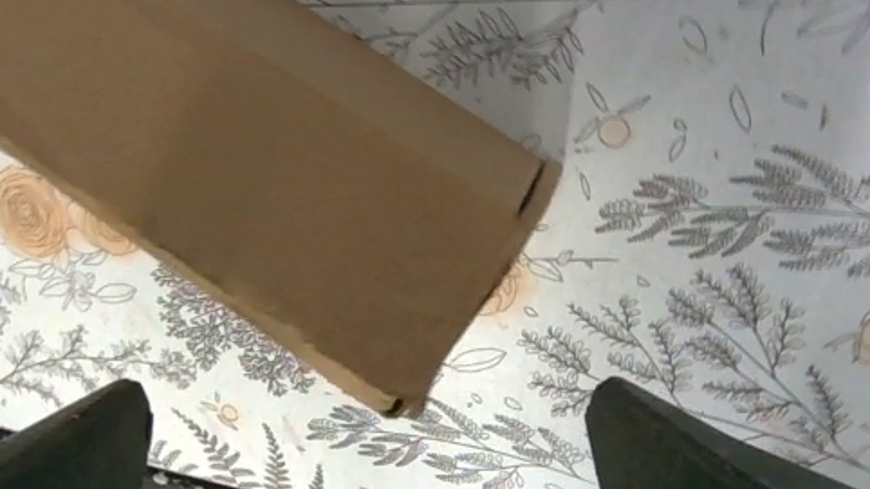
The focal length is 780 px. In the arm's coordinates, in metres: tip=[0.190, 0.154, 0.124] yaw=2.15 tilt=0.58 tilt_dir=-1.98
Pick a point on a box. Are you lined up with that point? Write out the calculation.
Box: pixel (222, 125)
Where the gripper would land: (367, 391)
Gap right in the picture ~ -0.038 m
Gap up in the picture ~ 0.044 m
Picture right, in the arm's axes = (cos(yaw), sin(yaw)) = (cos(2.15), sin(2.15)) = (-0.547, 0.837)
Picture up, in the arm's axes = (-sin(yaw), cos(yaw)) = (-0.837, -0.547)
Move = gap right * picture right + gap up * picture up = -0.038 * (-0.547, 0.837) + 0.044 * (-0.837, -0.547) = (-0.016, -0.056) m
New position = tip + move = (0.190, 0.154) + (-0.016, -0.056) = (0.174, 0.098) m
Length of the move = sqrt((-0.016)**2 + (-0.056)**2) = 0.058 m
Lined up (within 0.02 m)? 0.058 >= 0.02, so no
